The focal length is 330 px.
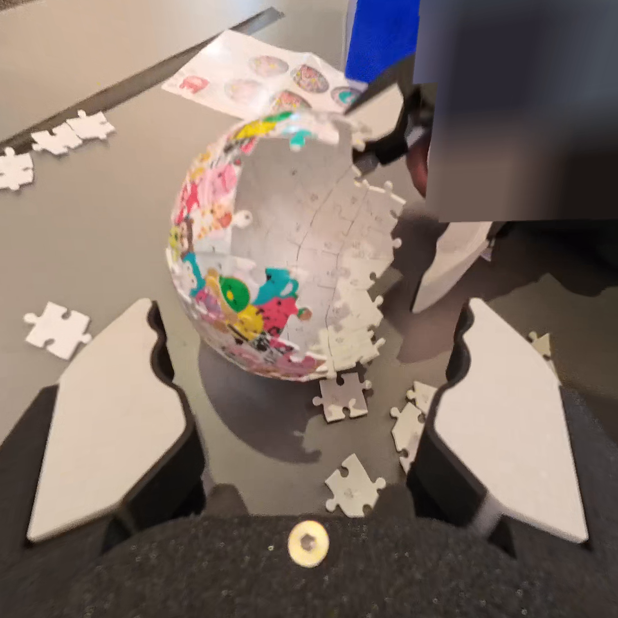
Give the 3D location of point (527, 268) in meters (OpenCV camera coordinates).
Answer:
(0.197, -0.036, 0.294)

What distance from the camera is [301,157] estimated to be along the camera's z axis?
118mm

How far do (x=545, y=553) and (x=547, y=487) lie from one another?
1.2cm

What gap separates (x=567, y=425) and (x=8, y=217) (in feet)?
1.059

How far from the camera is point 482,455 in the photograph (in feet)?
0.211

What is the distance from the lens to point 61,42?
0.336m

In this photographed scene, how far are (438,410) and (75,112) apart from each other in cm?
37.4

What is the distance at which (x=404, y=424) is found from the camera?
20.6 centimetres

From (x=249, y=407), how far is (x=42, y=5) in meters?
0.481

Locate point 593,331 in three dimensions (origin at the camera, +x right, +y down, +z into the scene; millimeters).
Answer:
(238, 19, 272)

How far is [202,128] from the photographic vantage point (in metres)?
0.311

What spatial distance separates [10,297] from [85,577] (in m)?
0.227

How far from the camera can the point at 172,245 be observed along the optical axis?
0.443 feet

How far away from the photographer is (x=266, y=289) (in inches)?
4.69

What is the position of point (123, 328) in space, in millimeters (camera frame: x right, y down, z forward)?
(-57, 6, 102)

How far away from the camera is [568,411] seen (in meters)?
0.073

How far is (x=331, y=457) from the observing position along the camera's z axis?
0.632 ft

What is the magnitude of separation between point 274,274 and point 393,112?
152 millimetres
